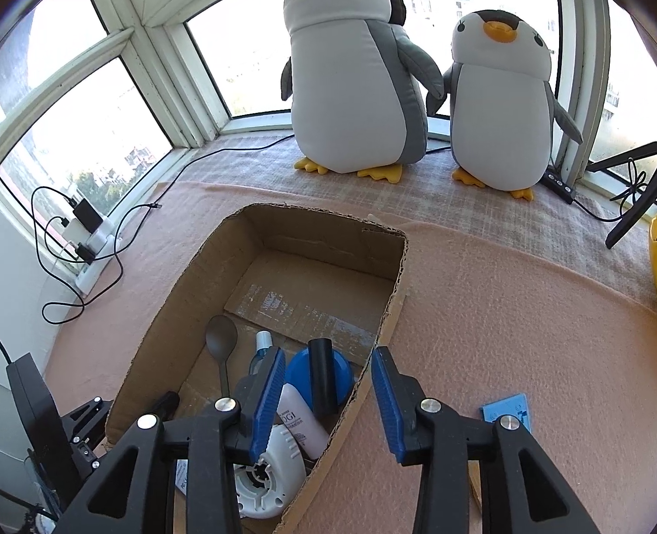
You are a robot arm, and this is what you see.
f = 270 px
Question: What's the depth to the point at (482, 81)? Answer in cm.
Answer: 18.3

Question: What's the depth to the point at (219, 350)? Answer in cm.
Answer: 21.6

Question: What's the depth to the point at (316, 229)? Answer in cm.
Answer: 22.6

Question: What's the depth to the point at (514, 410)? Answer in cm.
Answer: 13.7

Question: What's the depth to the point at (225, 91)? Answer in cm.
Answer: 48.2

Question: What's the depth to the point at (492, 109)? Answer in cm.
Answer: 19.7

